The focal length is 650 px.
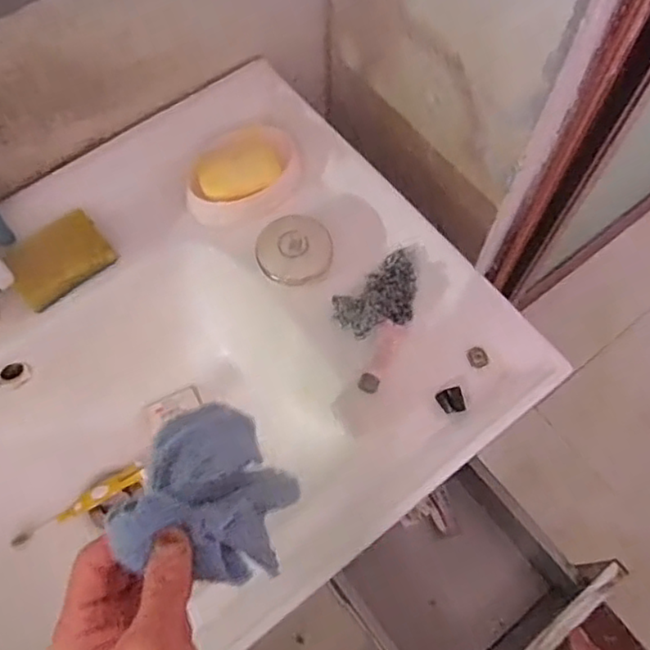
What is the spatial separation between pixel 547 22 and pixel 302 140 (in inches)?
11.09

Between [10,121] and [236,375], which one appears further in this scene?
[236,375]

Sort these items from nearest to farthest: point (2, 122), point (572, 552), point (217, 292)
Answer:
point (2, 122) < point (217, 292) < point (572, 552)

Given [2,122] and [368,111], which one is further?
[368,111]

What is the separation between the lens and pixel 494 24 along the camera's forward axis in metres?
0.520

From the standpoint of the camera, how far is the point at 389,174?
0.787 metres

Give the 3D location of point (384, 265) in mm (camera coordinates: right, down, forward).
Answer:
(56, -56, 616)

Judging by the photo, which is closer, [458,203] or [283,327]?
[283,327]

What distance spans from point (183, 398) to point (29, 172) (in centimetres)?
27.2

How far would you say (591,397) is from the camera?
129.8 cm

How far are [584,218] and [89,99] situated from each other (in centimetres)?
146.2

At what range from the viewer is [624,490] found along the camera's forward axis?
1.250m

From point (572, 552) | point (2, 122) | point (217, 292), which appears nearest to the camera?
point (2, 122)

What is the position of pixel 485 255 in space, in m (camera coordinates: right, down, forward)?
(0.181, -0.079, 0.734)

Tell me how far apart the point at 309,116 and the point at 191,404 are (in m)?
0.332

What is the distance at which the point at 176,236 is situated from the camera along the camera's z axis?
65.2 cm

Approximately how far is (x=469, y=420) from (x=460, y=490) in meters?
0.214

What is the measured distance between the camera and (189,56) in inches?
25.82

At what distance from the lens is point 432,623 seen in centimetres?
70.4

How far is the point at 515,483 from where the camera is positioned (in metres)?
1.230

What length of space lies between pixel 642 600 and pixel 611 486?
204 millimetres

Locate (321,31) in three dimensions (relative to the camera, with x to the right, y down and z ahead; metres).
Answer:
(-0.004, -0.323, 0.714)

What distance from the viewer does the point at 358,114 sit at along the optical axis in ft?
2.533
